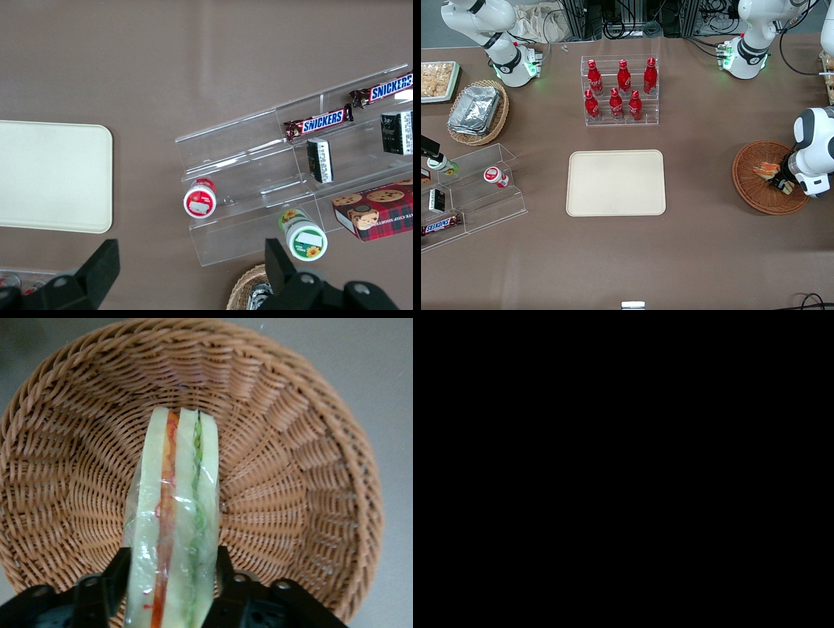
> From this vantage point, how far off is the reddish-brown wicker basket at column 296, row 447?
about 7.6 inches
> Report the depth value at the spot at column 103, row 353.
about 6.4 inches
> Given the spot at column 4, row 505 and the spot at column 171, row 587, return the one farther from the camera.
the spot at column 4, row 505
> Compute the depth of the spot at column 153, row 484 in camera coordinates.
about 5.9 inches
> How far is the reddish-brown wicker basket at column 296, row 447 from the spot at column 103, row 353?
about 6.0 inches
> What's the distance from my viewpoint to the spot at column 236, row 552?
about 8.9 inches
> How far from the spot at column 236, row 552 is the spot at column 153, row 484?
about 4.5 inches
